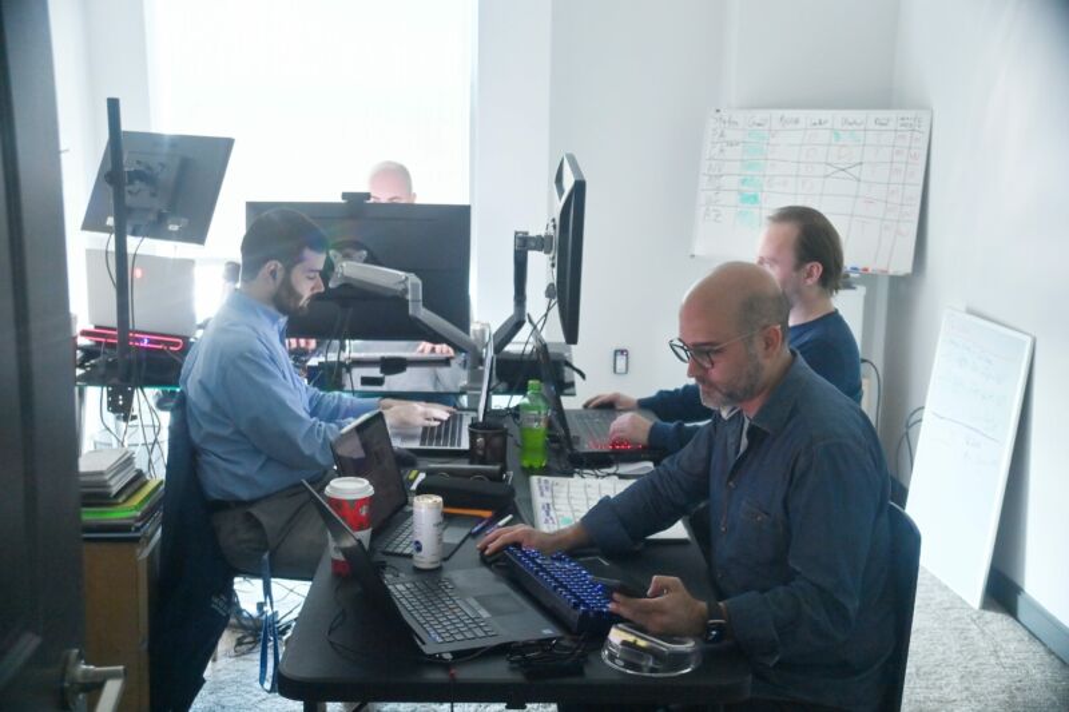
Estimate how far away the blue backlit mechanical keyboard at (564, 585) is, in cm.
150.7
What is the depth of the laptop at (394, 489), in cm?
182.1
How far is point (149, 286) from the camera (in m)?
3.045
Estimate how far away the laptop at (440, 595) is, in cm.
145.5
